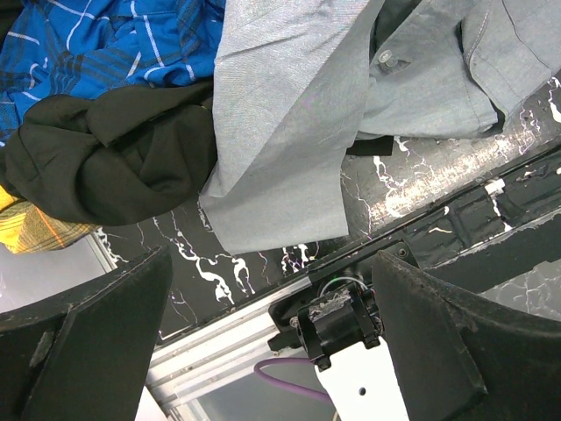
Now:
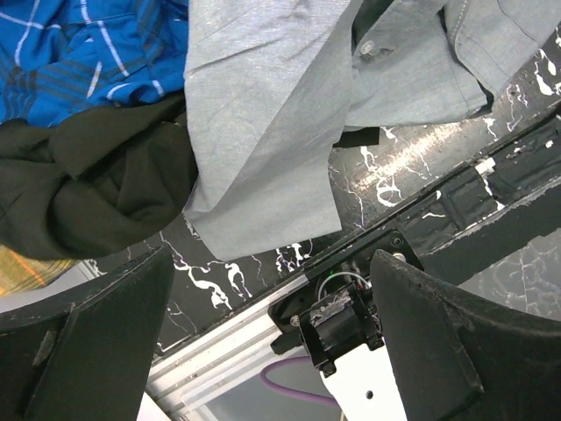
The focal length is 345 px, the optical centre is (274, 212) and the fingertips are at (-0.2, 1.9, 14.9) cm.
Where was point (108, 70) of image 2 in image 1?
[146, 60]
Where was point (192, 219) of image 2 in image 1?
[206, 208]
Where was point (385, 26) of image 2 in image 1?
[403, 37]
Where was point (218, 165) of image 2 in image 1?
[236, 149]
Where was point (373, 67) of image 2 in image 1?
[391, 79]
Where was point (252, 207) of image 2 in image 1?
[265, 204]
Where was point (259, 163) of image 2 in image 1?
[274, 152]
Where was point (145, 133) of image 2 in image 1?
[174, 112]
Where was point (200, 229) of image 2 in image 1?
[212, 219]
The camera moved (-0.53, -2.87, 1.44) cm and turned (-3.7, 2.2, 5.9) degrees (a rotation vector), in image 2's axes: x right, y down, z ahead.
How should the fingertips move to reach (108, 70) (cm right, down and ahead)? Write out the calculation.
Same point in image 1: (146, 60)
Lens distortion: small
Without the rotation = (146, 60) rotated by (3.7, -2.2, -5.9) degrees = (110, 45)
Parallax in y = 45 − 70 = -25 px
Pixels from centre = 45 − 212 = -167 px
Depth = (focal length × move down − pixels from centre × move ahead) ÷ parallax = (345 × (-2.87) − (-167) × 1.44) ÷ (-25) = (-990.15 − (-240.48)) ÷ (-25) = -749.67 ÷ (-25) = 30.0 cm
Right of the camera ≈ -14.6 cm
Down from the camera ≈ -12.5 cm
Offset = (right, down, depth) − fingertips = (-14.6, -12.5, 30.0) − (-0.2, 1.9, 14.9) = (-14.4, -14.4, 15.1) cm
Between the fingers? no
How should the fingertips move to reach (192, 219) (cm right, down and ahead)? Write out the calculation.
Same point in image 1: (206, 208)
Lens distortion: small
Without the rotation = (206, 208) rotated by (3.7, -2.2, -5.9) degrees = (191, 193)
Parallax in y = 193 − 219 = -26 px
Pixels from centre = 193 − 212 = -19 px
Depth = (focal length × move down − pixels from centre × move ahead) ÷ parallax = (345 × (-2.87) − (-19) × 1.44) ÷ (-26) = (-990.15 − (-27.36)) ÷ (-26) = -962.79 ÷ (-26) = 37.0 cm
Right of the camera = (x − centre x) × depth ÷ focal length = (192 − 274) × 37.0 ÷ 345 = -8.8 cm
Down from the camera = (y − centre y) × depth ÷ focal length = (219 − 212) × 37.0 ÷ 345 = 0.8 cm
Offset = (right, down, depth) − fingertips = (-8.8, 0.8, 37.0) − (-0.2, 1.9, 14.9) = (-8.6, -1.1, 22.1) cm
Between the fingers? no
